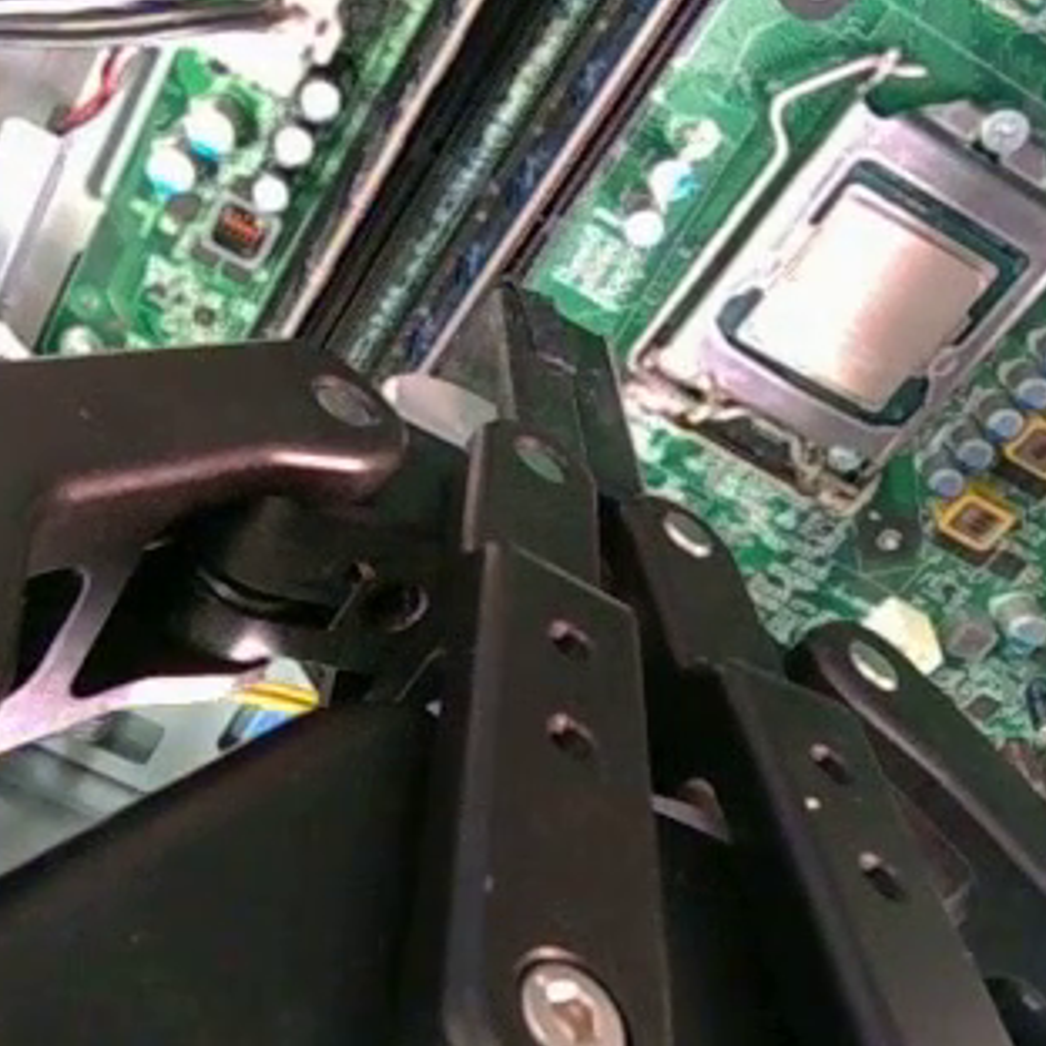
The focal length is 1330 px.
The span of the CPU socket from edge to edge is 50mm.
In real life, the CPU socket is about 71mm long.
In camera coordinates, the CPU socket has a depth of 217mm.
